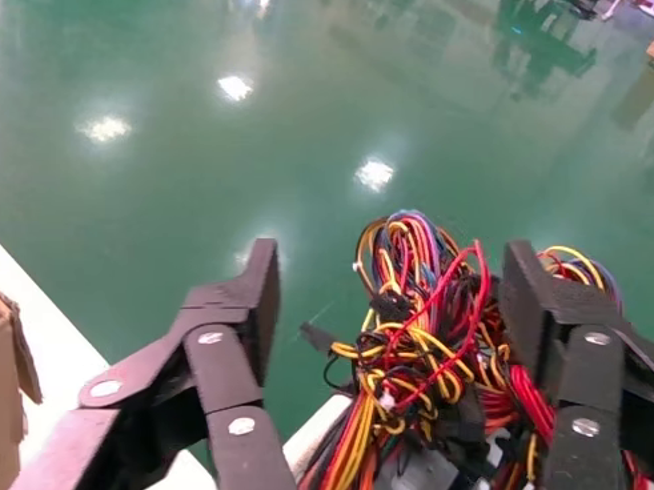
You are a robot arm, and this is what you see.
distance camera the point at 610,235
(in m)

Roughly 2.949 m.

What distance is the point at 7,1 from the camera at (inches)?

The depth is 102.8 in.

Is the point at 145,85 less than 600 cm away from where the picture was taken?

Yep.

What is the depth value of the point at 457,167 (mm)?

It's 2914 mm away.

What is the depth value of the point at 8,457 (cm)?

It's roughly 44.9 cm from the lens.

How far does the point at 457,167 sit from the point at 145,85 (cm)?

About 151.5 cm apart.

